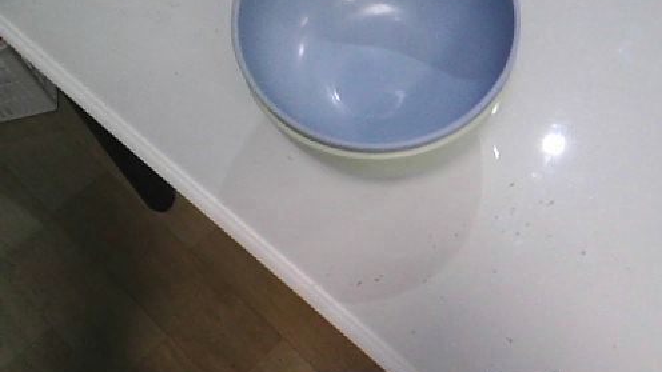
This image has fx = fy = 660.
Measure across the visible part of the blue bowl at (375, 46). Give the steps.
Physical size ≈ 13.4 cm
Edges: (235, 48), (514, 48)
Size in the image = 514 - 235 = 279 px
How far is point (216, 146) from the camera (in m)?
0.38
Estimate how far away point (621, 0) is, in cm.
42.2
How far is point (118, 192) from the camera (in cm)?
137.7
